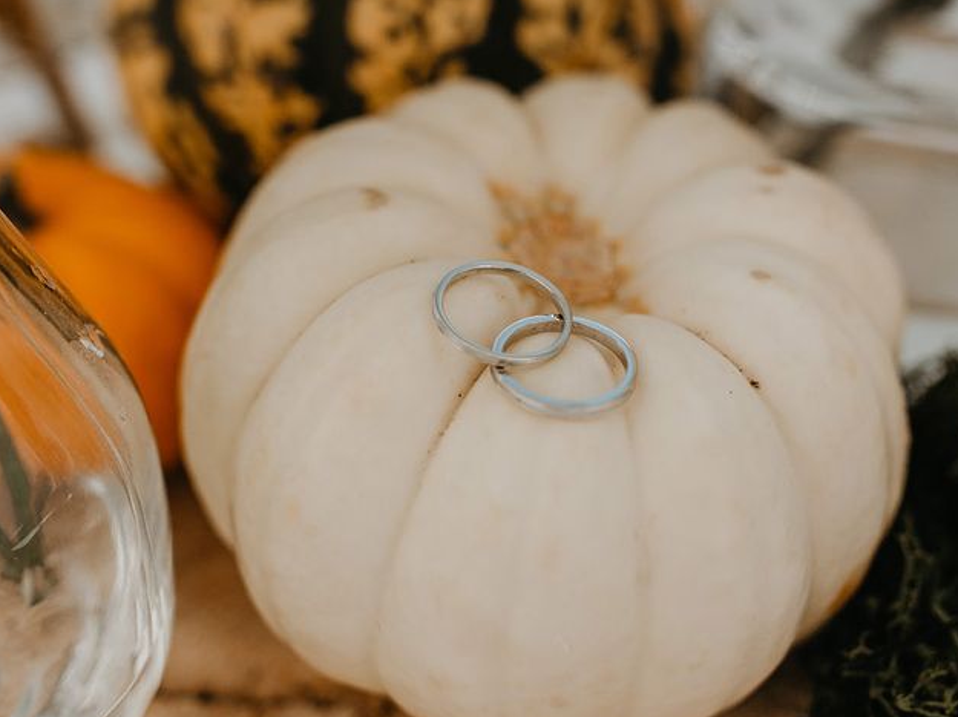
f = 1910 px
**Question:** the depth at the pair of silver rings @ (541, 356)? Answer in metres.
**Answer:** The camera is 0.257 metres from the pair of silver rings @ (541, 356).

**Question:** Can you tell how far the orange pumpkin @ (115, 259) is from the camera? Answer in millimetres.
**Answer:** Around 329 millimetres.

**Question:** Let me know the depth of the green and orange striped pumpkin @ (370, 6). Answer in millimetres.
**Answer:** Estimated at 350 millimetres.

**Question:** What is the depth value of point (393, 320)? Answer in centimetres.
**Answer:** Roughly 26.7 centimetres.

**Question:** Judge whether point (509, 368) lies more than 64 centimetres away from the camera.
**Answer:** no

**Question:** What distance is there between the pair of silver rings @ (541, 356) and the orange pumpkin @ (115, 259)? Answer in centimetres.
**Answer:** Just about 10.3 centimetres.

